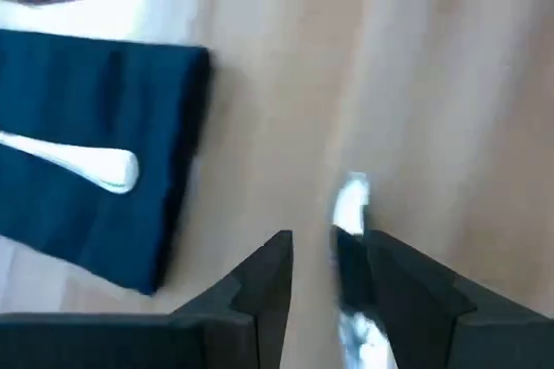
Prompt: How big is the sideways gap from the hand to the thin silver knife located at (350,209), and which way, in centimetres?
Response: Around 1.2 cm to the right.

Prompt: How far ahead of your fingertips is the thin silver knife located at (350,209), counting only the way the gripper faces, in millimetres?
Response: Approximately 36 mm.

